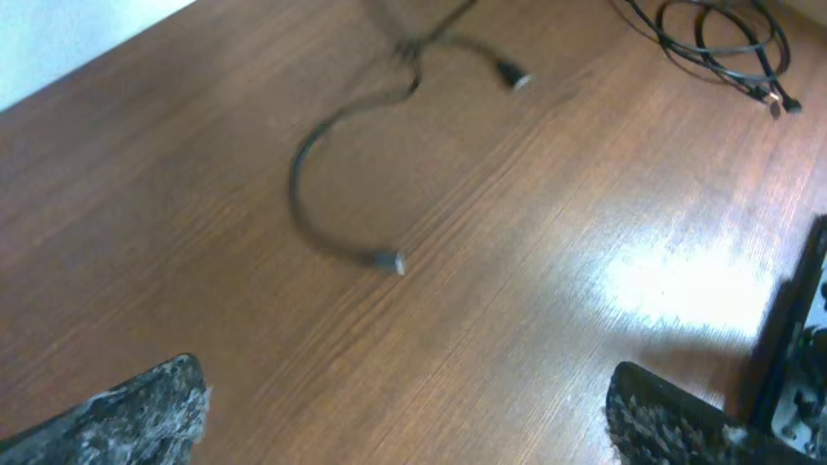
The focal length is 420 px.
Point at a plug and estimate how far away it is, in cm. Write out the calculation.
Position in the image: (518, 78)
Edges: (500, 60), (524, 84)
Apparent span = sqrt((524 - 500)^2 + (84 - 60)^2) = 34 px
Actual span: about 4.4 cm
Distance from the camera = focal length * actual span / apparent span = 420 * 4.4 / 34 = 54.4 cm
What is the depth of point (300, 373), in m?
0.355
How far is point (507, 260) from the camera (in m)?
0.422
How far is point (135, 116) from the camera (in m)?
0.431
